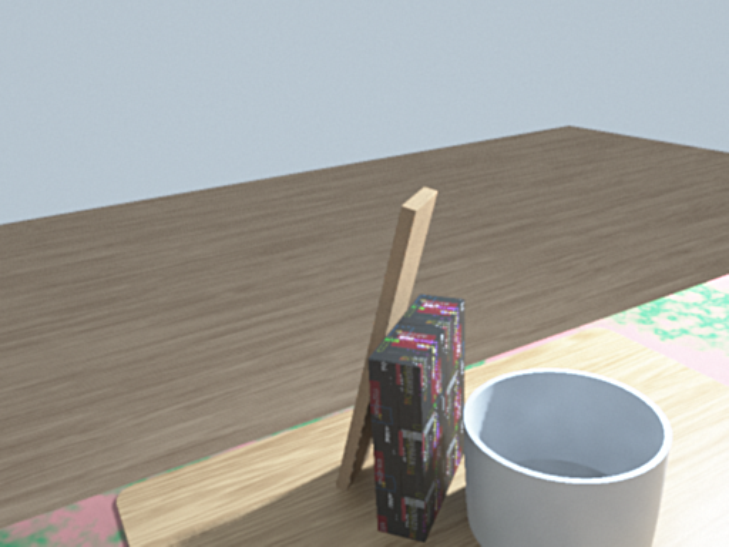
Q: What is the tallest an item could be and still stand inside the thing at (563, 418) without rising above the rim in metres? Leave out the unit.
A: 0.077
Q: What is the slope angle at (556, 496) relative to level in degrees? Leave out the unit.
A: 90
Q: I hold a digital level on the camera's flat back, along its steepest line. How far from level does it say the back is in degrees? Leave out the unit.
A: 68
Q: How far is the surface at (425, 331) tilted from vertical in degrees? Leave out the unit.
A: 90
